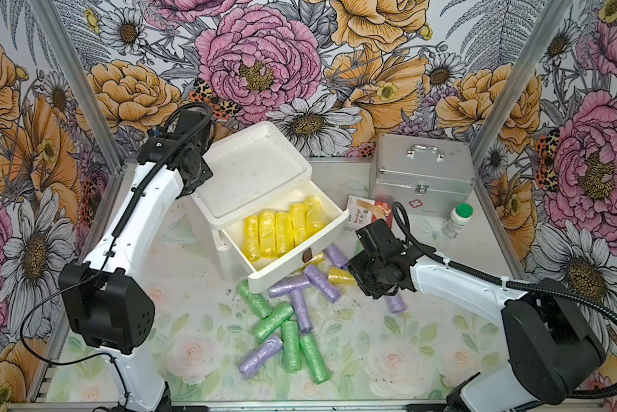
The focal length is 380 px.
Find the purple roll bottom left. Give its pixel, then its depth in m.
(273, 343), 0.833 m
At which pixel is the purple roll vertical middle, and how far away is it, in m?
(297, 298), 0.907 m
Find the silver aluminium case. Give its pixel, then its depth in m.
(438, 173), 1.003 m
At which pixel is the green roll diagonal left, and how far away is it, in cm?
(282, 313), 88.0 cm
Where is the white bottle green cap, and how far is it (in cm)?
(461, 214), 98.4 cm
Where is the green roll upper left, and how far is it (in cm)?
(260, 303), 89.5 cm
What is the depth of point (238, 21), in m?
0.930
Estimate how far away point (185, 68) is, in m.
1.021
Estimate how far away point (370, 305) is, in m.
0.923
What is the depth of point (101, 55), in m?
0.995
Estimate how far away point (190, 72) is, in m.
1.032
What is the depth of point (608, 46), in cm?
76.8
